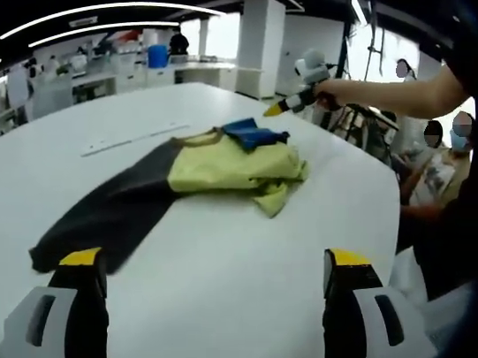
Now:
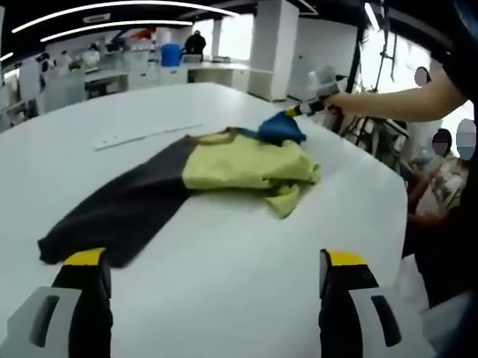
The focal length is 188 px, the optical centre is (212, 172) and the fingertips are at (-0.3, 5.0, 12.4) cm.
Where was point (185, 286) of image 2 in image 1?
[177, 289]
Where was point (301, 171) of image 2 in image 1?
[289, 169]
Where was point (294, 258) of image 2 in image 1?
[285, 257]
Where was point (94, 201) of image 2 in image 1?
[82, 208]
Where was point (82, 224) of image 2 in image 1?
[71, 231]
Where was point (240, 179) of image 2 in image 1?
[227, 180]
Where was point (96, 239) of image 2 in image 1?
[86, 246]
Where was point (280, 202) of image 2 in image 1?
[268, 202]
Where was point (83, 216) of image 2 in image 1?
[72, 223]
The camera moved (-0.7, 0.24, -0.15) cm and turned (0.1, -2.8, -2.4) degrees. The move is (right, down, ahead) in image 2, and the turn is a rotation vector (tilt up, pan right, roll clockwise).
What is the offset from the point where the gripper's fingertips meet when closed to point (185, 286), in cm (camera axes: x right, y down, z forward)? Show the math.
In image 1: (177, 289)
Lens distortion: too large to triangulate
Estimated depth ≈ 16.7 cm
Right of the camera ≈ -2.8 cm
Down from the camera ≈ 11.8 cm
From the fingertips = (right, down, depth) - fingertips = (-2.8, 11.8, 16.7) - (-0.3, 5.0, 12.4) = (-2.5, 6.8, 4.3) cm
Is that point where the fingertips would close? no
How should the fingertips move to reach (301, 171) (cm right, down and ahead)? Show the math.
In image 1: (289, 169)
Lens distortion: small
Without the rotation = (289, 169) rotated by (-0.1, 2.8, 2.4) degrees = (300, 173)
Parallax in y = 173 - 171 = 2 px, too small to triangulate
Estimated depth ≈ 28.8 cm
Right of the camera ≈ 14.7 cm
Down from the camera ≈ -0.2 cm
From the fingertips = (right, down, depth) - fingertips = (14.7, -0.2, 28.8) - (-0.3, 5.0, 12.4) = (15.0, -5.2, 16.4) cm
Is that point where the fingertips would close? no
